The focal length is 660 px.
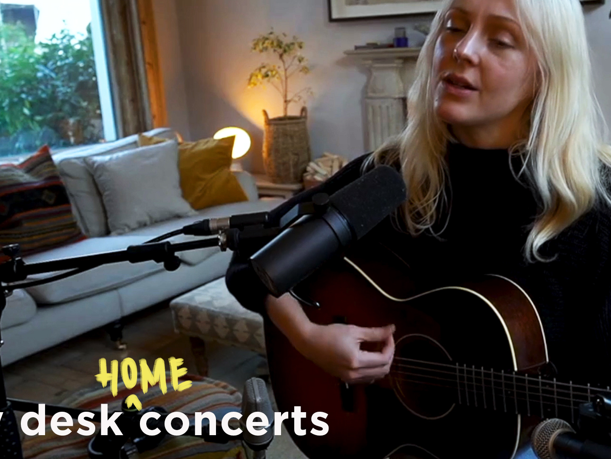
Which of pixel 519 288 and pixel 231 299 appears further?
pixel 231 299

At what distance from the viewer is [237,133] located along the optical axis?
4.46 m

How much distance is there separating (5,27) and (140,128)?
43.7 inches

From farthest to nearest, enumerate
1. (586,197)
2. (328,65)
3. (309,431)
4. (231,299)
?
1. (328,65)
2. (231,299)
3. (309,431)
4. (586,197)

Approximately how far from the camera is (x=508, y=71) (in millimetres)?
1051

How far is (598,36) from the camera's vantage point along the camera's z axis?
3.39 metres

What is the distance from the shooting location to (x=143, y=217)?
11.3 ft

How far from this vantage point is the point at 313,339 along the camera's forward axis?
46.7 inches

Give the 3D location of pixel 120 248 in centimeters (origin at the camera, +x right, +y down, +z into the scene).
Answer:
(-91, 9, 327)

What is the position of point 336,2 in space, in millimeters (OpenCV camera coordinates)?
(193, -1428, 4145)

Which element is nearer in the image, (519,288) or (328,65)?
(519,288)

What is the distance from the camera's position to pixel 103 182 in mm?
3444

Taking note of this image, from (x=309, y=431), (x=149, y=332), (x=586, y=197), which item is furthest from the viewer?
(x=149, y=332)

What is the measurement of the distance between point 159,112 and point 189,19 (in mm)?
733

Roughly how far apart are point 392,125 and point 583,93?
301cm

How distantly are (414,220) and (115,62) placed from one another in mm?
3751

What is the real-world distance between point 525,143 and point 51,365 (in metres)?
2.53

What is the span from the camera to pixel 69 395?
190cm

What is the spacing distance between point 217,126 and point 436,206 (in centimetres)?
391

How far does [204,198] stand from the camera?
12.2ft

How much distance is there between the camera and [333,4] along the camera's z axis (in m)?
4.16

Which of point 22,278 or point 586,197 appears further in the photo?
point 586,197

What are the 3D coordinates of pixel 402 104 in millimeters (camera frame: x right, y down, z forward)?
(595, -765, 4024)
